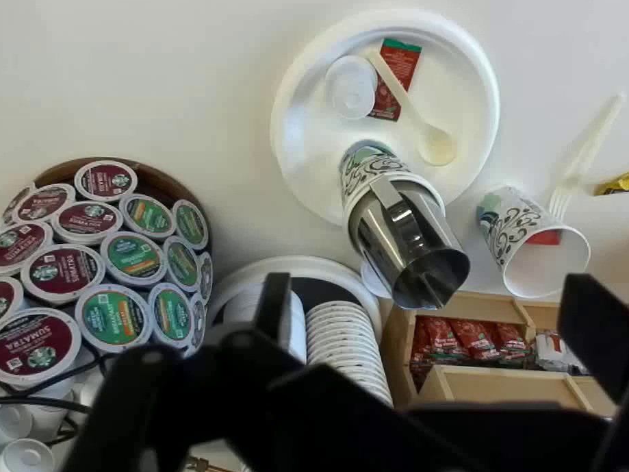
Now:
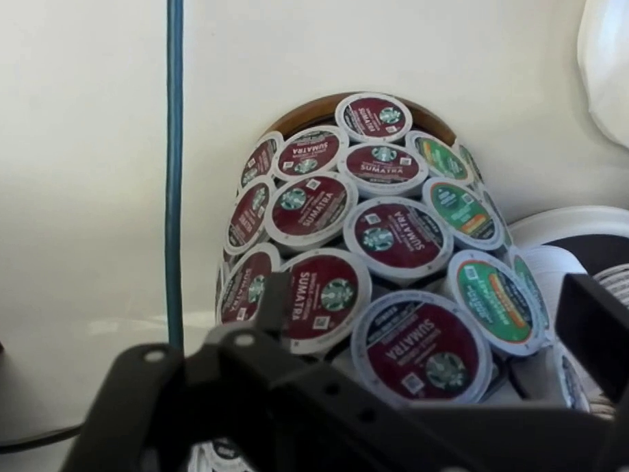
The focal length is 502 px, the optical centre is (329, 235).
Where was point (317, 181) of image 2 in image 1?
[29, 228]
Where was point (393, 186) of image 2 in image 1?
[84, 236]
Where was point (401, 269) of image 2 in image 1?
[52, 294]
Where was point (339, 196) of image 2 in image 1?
[39, 240]
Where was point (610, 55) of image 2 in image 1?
[297, 151]
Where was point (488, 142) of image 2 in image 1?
[220, 203]
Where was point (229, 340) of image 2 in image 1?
on the gripper
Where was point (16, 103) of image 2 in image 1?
out of view
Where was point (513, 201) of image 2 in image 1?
[246, 248]
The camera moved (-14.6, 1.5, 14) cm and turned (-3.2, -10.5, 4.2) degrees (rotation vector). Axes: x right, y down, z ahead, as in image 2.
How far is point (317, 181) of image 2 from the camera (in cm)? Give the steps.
Same point in image 1: (29, 228)
Lens distortion: small
With the camera's turn undone = (29, 228) rotated by (3.2, 10.5, -4.2) degrees = (142, 219)
Shift in x = 142 - 317 = -175 px
Pixels from centre = 142 - 329 = -187 px
Depth = (focal length * move right - pixels from centre * move ahead) / shift = (502 * (-14.6) - (-187) * 14) / (-175) = (-7329.2 - (-2618)) / (-175) = -4711.2 / (-175) = 26.9 cm
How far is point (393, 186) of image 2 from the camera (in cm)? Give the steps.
Same point in image 1: (84, 236)
Lens distortion: small
With the camera's turn undone = (84, 236) rotated by (3.2, 10.5, -4.2) degrees = (189, 222)
Shift in x = 189 - 393 = -204 px
Pixels from centre = 189 - 329 = -140 px
Depth = (focal length * move right - pixels from centre * move ahead) / shift = (502 * (-14.6) - (-140) * 14) / (-204) = (-7329.2 - (-1960)) / (-204) = -5369.2 / (-204) = 26.3 cm
